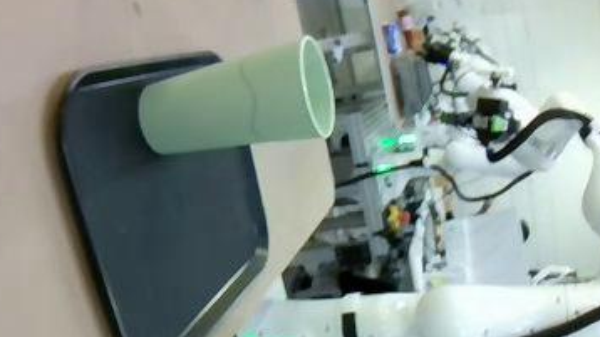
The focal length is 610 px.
Is the black tray nearer to the camera than the mint cup at (272,94), or the other way round? Answer: The mint cup is closer to the camera.
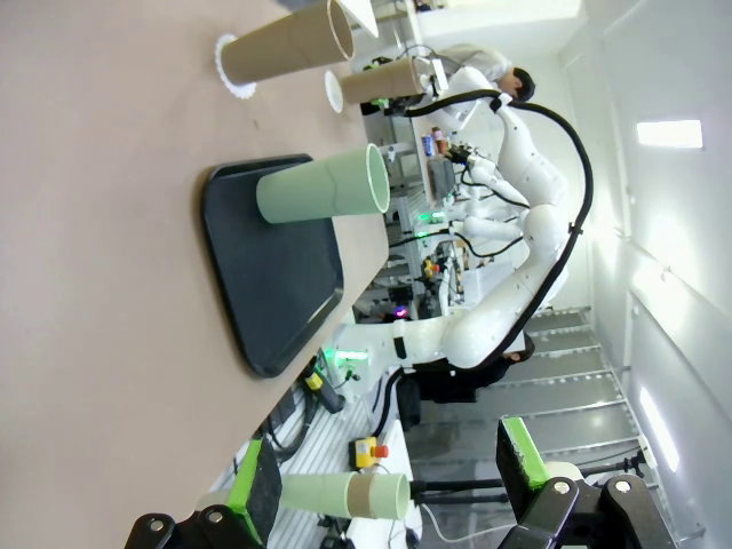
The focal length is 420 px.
Is the mint cup at (347,183) nearer to the camera than the black tray, or the other way round? Answer: The mint cup is closer to the camera.
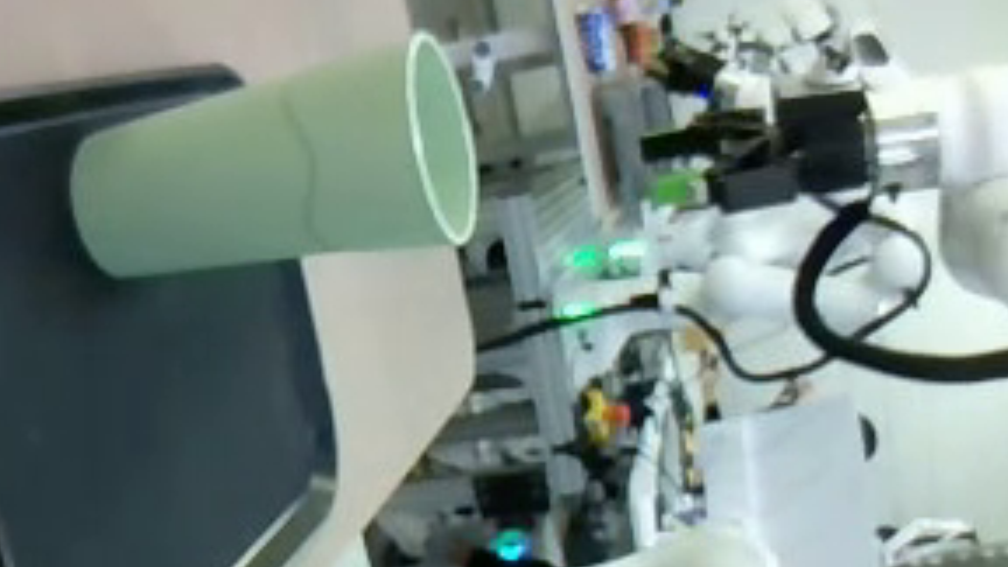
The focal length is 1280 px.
Is the black tray nearer to the camera than the mint cup at (348,155), or the other way round? Answer: The mint cup is closer to the camera.
